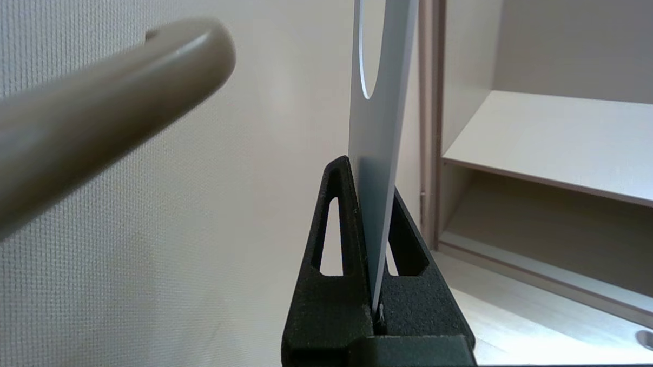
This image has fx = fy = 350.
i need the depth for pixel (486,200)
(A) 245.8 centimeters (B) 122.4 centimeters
(B) 122.4 centimeters
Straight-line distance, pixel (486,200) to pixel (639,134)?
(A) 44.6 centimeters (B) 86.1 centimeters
(A) 44.6 centimeters
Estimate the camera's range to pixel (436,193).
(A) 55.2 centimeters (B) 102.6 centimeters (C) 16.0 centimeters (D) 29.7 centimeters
(B) 102.6 centimeters
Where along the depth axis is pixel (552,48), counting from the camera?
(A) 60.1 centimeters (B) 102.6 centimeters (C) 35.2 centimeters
(B) 102.6 centimeters
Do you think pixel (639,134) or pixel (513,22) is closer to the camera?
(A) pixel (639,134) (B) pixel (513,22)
(A) pixel (639,134)
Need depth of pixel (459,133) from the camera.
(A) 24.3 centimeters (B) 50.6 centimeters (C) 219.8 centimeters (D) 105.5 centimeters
(D) 105.5 centimeters
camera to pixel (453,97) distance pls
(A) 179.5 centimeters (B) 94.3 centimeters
(B) 94.3 centimeters
